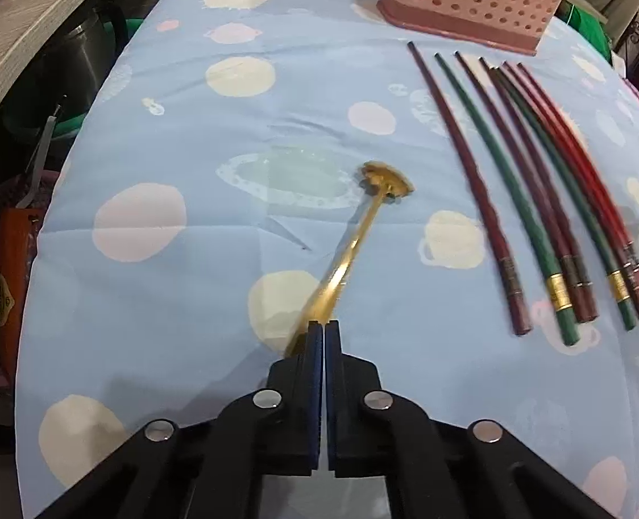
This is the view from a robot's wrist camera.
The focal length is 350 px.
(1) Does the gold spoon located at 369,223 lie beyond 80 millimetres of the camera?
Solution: Yep
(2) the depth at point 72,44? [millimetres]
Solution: 329
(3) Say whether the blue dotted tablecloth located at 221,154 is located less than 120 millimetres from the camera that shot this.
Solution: Nope
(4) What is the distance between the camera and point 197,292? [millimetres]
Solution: 138
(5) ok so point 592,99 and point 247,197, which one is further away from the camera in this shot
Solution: point 592,99
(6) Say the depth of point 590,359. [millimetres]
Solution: 144
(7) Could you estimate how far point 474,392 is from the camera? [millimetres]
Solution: 134
